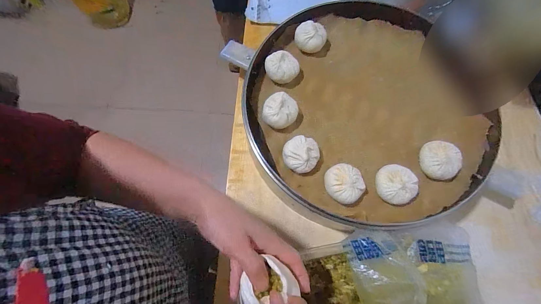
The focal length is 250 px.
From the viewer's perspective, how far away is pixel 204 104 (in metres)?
1.437

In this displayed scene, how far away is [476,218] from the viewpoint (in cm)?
45.4

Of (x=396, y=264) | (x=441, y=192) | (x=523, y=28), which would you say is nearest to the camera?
(x=396, y=264)

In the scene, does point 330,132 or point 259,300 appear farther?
point 330,132

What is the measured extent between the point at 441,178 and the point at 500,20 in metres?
0.365

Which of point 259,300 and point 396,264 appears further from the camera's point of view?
point 396,264

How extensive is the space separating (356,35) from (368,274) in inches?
17.45

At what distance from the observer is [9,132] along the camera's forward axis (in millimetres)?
245

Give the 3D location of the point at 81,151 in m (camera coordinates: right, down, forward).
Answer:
(-0.210, -0.001, 0.280)

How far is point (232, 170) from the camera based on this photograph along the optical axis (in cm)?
50.5

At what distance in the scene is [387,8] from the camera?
0.504 m

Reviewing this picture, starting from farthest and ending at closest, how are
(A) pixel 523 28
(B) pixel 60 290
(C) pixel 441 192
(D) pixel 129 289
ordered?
(A) pixel 523 28, (C) pixel 441 192, (D) pixel 129 289, (B) pixel 60 290

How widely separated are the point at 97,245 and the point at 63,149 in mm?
122

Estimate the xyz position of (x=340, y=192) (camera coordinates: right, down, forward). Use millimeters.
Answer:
(108, 63, 391)

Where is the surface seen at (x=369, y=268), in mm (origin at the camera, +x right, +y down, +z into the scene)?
(130, 153, 332)

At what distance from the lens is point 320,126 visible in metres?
0.461

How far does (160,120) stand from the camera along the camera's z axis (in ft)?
4.609

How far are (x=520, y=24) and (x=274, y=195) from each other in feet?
1.894

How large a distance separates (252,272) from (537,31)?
0.661 metres

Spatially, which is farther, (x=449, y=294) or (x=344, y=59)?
(x=344, y=59)

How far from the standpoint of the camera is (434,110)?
48.9cm

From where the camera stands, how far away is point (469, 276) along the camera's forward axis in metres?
0.340

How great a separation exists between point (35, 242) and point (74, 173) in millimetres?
117
